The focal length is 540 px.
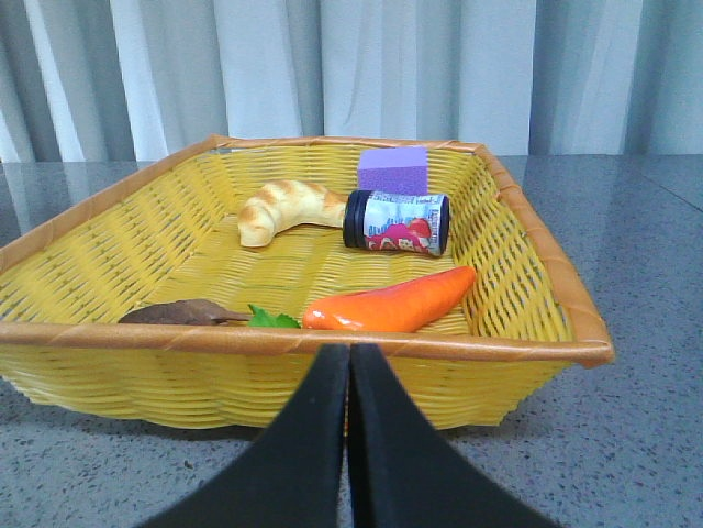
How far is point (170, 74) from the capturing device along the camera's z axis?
0.729 m

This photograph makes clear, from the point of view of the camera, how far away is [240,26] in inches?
26.88

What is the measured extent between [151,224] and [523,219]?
0.261 metres

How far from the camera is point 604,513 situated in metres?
0.219

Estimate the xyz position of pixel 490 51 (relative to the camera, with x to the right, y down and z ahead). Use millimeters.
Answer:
(176, -246, 671)

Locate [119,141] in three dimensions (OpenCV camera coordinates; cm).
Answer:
(-32.2, -15.5, 76.8)

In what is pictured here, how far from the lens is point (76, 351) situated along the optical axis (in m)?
0.207

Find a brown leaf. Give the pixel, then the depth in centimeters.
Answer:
[181, 314], 29.3 centimeters

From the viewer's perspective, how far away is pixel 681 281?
1.316 feet

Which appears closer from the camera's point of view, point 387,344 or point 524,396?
point 387,344

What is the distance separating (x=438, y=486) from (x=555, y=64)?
730 millimetres

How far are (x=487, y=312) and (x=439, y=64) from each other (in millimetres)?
469

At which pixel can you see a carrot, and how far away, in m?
(390, 305), 0.295 m

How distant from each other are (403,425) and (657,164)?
2.363 feet

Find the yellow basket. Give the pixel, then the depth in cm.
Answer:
(122, 333), 20.1 cm

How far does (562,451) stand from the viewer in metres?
0.249

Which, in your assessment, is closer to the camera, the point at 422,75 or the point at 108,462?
the point at 108,462

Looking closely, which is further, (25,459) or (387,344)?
(25,459)

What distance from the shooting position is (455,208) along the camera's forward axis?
19.68 inches

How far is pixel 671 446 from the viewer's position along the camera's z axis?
0.252 meters
